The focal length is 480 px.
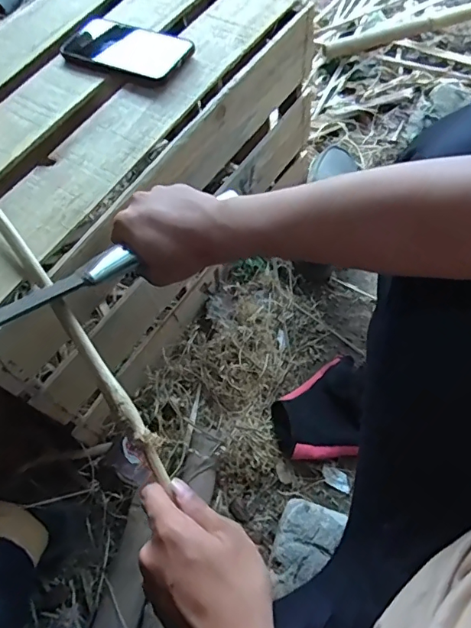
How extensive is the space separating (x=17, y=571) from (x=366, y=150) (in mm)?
879

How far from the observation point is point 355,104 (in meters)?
1.00

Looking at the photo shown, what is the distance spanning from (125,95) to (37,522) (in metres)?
0.53

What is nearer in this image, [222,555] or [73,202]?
[222,555]

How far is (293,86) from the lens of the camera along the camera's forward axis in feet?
2.16

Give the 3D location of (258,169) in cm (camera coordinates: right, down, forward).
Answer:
(3.3, -21.2, 70.1)

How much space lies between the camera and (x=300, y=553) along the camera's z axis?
20.47 inches

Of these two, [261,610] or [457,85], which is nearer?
[261,610]

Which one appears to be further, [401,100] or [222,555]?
[401,100]

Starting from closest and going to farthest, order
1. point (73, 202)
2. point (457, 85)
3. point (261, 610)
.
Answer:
point (261, 610)
point (73, 202)
point (457, 85)

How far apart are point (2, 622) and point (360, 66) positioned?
3.843 feet

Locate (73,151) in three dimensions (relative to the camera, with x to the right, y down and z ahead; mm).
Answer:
(-177, -177, 519)

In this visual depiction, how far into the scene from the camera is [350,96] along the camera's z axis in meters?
1.02

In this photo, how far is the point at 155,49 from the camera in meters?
0.57

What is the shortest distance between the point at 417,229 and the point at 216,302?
1.479ft

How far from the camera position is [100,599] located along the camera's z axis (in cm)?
59.8

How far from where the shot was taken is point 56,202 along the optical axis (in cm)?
48.9

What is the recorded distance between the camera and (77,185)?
49.8cm

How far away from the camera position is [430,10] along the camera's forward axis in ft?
3.73

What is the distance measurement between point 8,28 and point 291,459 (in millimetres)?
705

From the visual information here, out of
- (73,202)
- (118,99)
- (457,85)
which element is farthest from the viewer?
(457,85)

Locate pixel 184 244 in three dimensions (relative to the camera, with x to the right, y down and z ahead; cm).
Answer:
(-4.4, -6.1, 41.8)

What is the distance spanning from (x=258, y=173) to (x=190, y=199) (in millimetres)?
310
